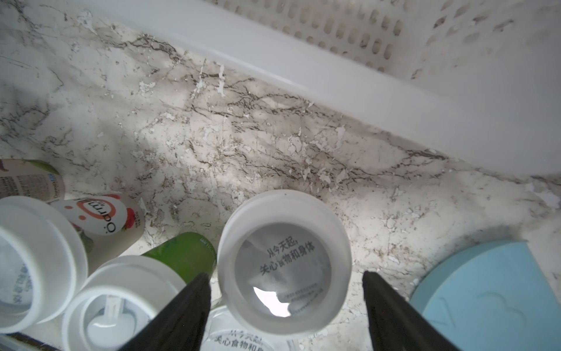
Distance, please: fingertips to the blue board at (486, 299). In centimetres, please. 19.5 centimetres
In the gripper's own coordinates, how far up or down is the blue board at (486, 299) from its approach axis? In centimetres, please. 7.7 centimetres down
